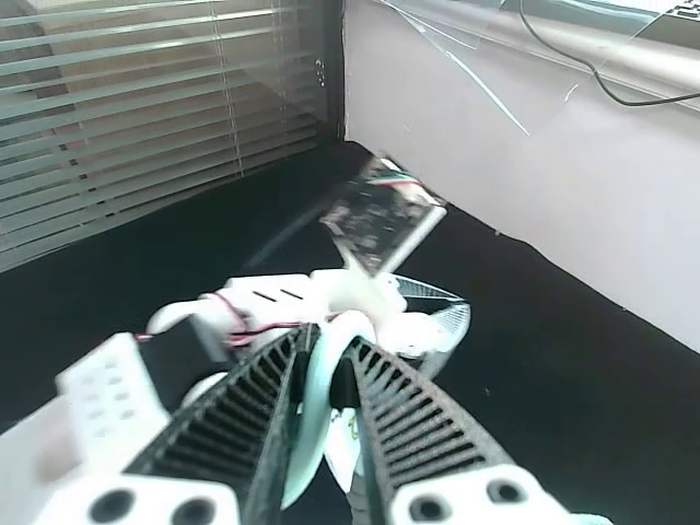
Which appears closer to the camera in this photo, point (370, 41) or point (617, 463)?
point (617, 463)

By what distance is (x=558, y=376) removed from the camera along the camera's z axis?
0.508 m

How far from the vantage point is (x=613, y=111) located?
18.50 inches

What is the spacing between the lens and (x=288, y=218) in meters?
0.717

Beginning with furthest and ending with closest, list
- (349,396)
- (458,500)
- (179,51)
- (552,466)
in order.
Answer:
1. (179,51)
2. (552,466)
3. (349,396)
4. (458,500)

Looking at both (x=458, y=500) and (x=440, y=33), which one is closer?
(x=458, y=500)

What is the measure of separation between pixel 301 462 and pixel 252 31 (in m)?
0.680

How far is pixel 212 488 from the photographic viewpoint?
0.244 ft

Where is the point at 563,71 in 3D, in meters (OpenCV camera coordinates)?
(0.213, -0.181, 0.489)

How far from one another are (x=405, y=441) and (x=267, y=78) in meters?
0.723

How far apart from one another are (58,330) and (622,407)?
595 mm

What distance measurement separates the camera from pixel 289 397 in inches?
4.35

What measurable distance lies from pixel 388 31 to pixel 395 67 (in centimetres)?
4.7

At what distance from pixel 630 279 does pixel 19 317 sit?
0.687 metres

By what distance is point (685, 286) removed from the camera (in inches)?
19.47

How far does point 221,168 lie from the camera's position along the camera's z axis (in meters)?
0.769

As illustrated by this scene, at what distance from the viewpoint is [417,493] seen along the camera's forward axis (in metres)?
0.077

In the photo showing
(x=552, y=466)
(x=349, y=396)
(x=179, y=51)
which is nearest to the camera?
(x=349, y=396)

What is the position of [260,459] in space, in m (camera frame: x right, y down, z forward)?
(-0.016, 0.037, 0.089)

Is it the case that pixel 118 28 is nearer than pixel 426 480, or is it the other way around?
pixel 426 480

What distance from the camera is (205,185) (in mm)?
766

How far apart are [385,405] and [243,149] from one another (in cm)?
72.1

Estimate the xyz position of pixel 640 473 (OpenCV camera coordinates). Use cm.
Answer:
(25.3, 18.8, 42.8)
